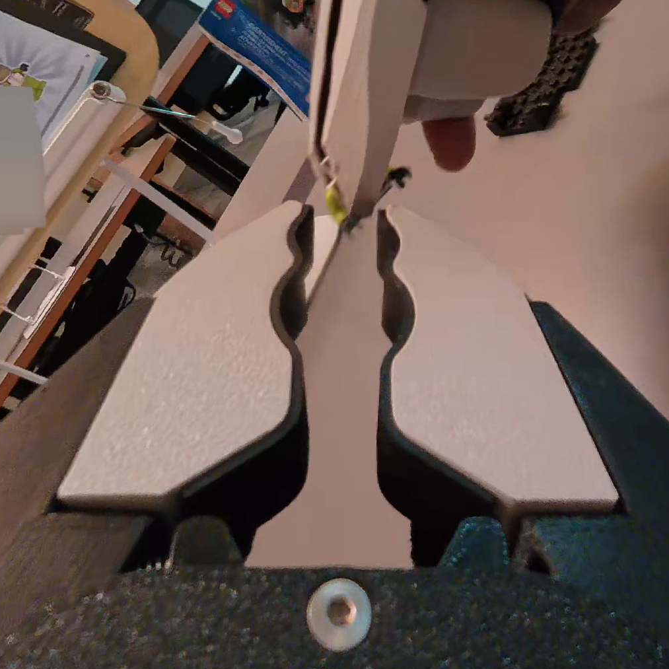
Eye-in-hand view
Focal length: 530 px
Operator: If I'm looking through this camera, how far away is the surface at (170, 619)? [cm] Round it. Number only.
Robot: 5
Operator: Guess how far the surface at (588, 327) is from the lens. [cm] Round it. Number only.
Robot: 19
Operator: I'd like the distance from the camera to the surface at (494, 152). [cm] Round it. Number only.
Robot: 28
Operator: what's the real distance the surface at (284, 440) to the surface at (442, 496)
[cm] Round it. Number only.
Robot: 2
Operator: How far back from the lens is the surface at (381, 6)? [cm] Round it. Number only.
Robot: 11
Operator: distance camera the surface at (560, 429)
[cm] Round it. Number only.
Robot: 7
